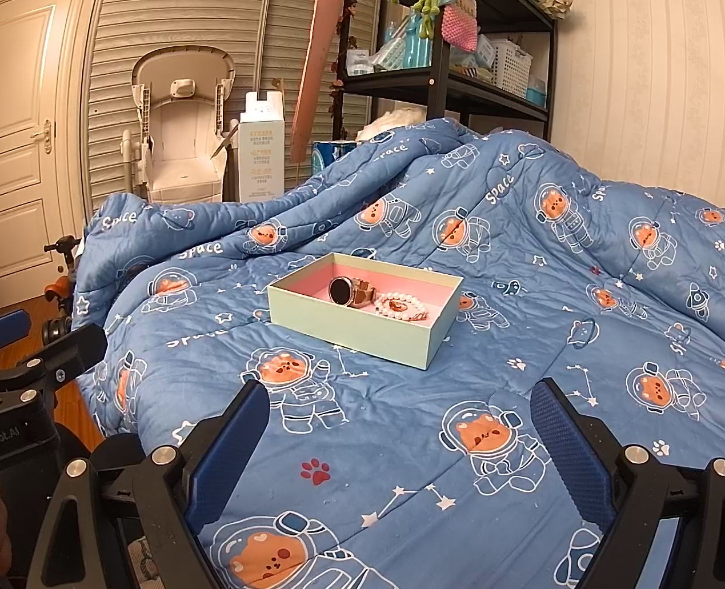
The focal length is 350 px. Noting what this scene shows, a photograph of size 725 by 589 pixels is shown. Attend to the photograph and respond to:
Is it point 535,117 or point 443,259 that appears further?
point 535,117

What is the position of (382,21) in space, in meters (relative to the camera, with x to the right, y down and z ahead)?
(0.079, -1.725, 1.735)

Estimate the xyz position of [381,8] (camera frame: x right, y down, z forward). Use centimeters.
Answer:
(6.7, -180.1, 168.3)

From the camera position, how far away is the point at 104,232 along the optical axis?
1.463 ft

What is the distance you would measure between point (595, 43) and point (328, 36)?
109.2 centimetres

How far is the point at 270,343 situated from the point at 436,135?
23.41 inches

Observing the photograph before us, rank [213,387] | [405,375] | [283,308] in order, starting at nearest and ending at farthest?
[213,387], [405,375], [283,308]

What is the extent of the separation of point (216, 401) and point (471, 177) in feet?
1.722

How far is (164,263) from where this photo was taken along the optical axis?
1.548 feet

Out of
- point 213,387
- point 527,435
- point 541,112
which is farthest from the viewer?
point 541,112

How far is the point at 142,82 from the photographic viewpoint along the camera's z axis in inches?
41.47

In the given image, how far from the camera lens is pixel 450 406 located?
298 millimetres

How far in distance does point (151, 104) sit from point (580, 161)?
1827 mm

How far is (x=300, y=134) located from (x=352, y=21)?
4.167 feet

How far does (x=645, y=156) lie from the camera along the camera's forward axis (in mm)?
948

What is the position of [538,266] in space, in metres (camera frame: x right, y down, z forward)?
(0.300, -0.047, 0.548)

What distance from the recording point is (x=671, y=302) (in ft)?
1.389

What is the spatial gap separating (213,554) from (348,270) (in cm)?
41.3

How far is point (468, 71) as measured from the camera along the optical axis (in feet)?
2.909

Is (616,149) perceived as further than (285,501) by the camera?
Yes

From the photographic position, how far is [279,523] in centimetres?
18.5

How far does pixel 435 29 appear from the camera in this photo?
733 mm
